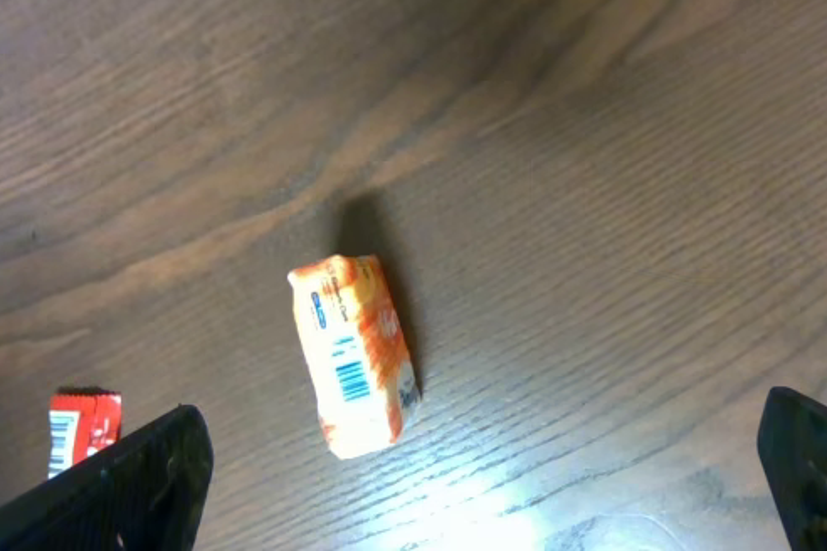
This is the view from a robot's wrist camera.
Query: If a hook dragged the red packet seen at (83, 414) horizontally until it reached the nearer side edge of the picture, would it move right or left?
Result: Left.
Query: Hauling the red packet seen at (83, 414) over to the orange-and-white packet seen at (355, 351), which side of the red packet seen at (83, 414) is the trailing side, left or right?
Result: Left.
